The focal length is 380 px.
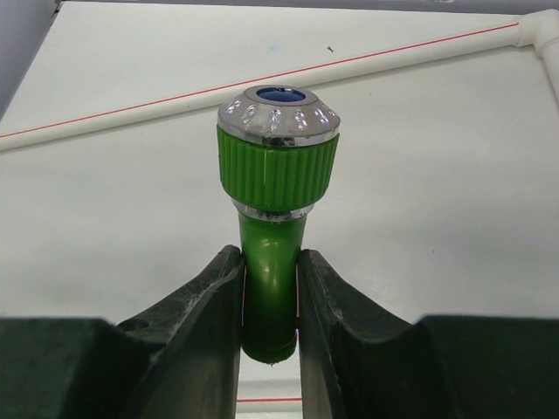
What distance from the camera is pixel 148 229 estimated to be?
1.622 feet

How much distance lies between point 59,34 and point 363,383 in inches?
32.05

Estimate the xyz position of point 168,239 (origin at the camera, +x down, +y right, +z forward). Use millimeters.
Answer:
(39, -143, 483)

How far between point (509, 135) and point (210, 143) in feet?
1.198

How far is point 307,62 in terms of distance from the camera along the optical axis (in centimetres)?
51.6

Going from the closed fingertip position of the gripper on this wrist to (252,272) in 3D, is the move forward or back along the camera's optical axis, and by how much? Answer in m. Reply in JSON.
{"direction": "back", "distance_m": 0.022}

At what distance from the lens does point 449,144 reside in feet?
1.424

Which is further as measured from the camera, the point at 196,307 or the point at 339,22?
the point at 339,22

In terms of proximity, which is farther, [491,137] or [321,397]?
[491,137]

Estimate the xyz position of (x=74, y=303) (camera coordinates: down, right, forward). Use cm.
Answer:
(12.2, -26.6, 48.6)

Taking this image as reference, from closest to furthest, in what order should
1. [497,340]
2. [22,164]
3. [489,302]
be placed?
1. [497,340]
2. [489,302]
3. [22,164]

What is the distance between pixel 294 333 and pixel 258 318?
15mm

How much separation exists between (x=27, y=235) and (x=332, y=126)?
57.7cm

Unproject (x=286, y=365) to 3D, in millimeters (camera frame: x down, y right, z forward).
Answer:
(167, 7, 402)

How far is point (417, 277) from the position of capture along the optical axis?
0.398 meters

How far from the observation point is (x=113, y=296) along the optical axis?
476 millimetres

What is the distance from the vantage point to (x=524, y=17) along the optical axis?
0.441 metres

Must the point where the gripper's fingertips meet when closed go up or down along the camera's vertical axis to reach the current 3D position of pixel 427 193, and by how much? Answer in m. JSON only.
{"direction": "up", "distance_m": 0.036}

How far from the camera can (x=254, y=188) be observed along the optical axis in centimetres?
11.1

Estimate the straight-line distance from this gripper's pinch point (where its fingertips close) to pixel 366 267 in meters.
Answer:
0.285

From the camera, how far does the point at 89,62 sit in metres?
0.625

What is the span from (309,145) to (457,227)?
0.351 m

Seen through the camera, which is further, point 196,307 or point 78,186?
point 78,186

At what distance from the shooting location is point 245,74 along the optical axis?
1.757ft

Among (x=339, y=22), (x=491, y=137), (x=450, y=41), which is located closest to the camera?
(x=491, y=137)

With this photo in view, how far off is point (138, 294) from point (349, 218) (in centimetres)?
27.6

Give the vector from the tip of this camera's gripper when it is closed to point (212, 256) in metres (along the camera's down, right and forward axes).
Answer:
(0.040, -0.078, 0.311)
